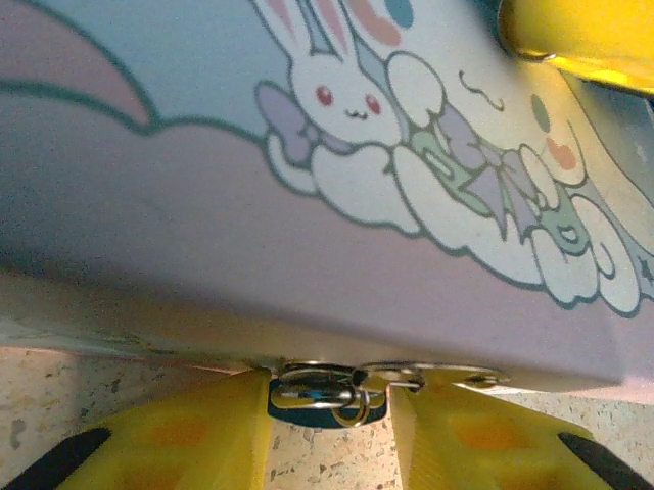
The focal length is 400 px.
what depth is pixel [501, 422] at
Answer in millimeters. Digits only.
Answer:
68
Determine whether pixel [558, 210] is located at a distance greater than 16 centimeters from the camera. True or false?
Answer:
False.
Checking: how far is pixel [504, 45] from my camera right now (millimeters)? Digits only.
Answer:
70
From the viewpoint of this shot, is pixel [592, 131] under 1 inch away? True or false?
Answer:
False.
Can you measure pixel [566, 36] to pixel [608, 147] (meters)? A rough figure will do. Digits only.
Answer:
0.03
